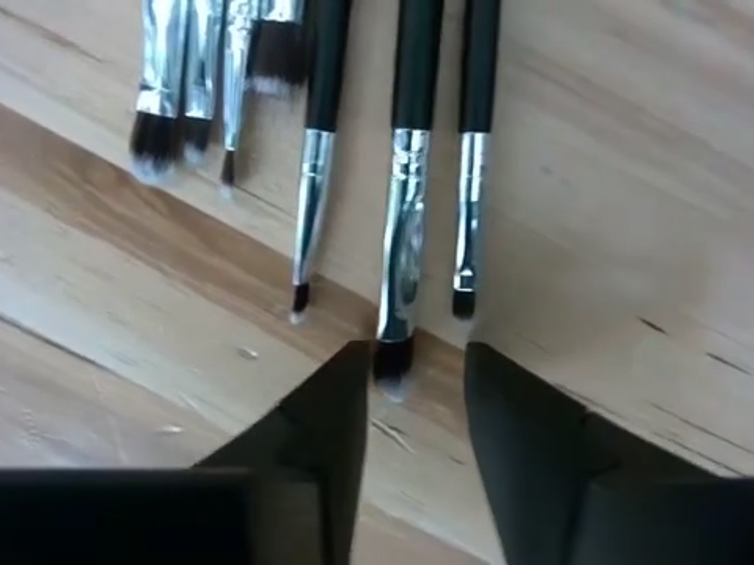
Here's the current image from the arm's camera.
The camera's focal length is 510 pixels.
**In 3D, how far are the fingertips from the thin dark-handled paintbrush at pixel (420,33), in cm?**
6.7 centimeters.

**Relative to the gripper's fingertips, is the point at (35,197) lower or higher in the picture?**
Higher.

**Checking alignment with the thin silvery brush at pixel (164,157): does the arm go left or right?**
Left.

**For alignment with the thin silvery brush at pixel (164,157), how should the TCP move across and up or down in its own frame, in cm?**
5.2 centimeters to the left, 4.5 centimeters up.

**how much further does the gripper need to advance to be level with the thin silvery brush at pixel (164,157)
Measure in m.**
0.005 meters.

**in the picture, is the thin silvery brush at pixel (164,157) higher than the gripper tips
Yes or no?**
Yes.

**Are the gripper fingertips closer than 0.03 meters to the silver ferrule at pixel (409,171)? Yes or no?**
No.

